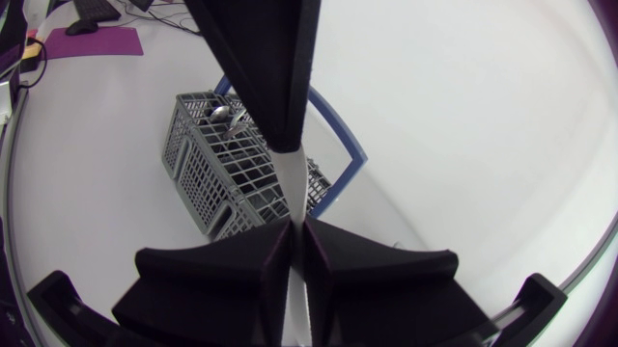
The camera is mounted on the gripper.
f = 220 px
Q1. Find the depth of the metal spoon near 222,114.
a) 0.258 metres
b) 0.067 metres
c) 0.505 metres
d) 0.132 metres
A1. a

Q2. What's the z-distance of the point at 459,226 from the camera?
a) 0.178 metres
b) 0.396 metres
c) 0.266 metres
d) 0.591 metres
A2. d

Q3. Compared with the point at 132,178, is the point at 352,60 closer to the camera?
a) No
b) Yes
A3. a

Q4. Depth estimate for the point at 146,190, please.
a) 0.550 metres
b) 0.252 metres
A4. b

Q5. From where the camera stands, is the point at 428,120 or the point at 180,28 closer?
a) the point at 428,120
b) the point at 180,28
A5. a

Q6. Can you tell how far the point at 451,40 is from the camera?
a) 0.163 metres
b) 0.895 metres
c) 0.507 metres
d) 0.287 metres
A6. c

